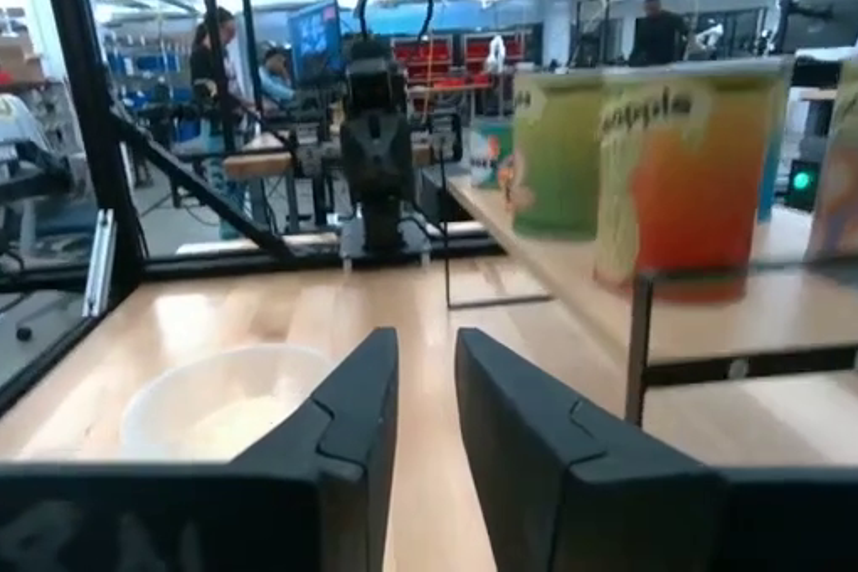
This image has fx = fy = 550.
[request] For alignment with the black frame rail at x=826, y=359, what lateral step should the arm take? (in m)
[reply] Something like 0.156 m to the right.
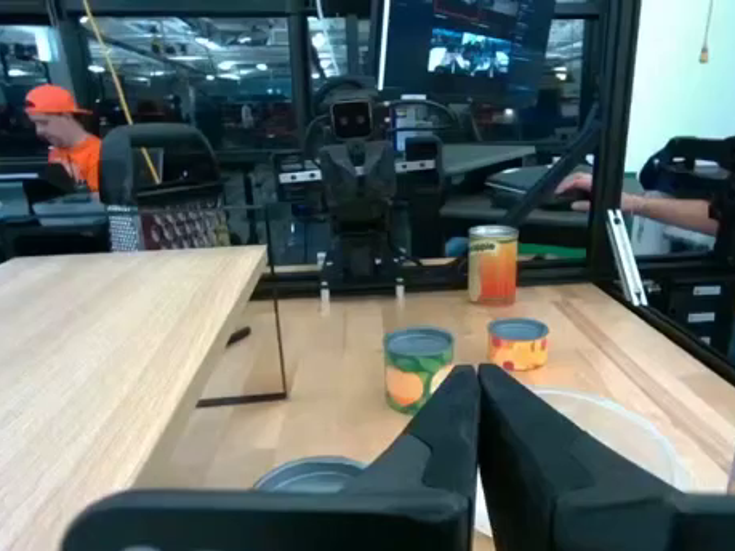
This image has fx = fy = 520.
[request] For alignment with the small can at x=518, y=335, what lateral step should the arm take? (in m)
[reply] Something like 0.084 m to the right.
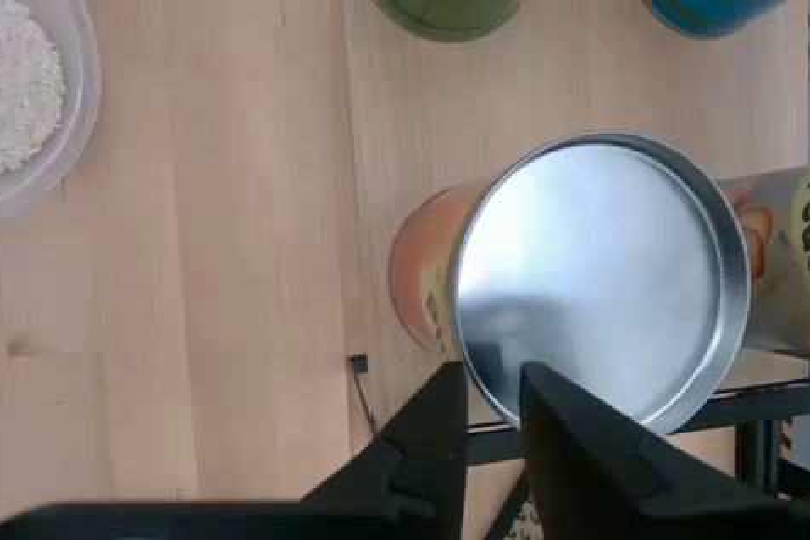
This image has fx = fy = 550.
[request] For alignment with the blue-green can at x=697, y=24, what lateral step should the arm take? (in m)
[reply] Something like 0.091 m to the right.
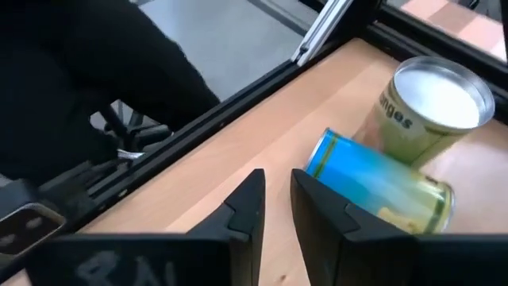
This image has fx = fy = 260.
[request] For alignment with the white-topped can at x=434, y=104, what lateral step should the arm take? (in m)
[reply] Something like 0.115 m to the right.
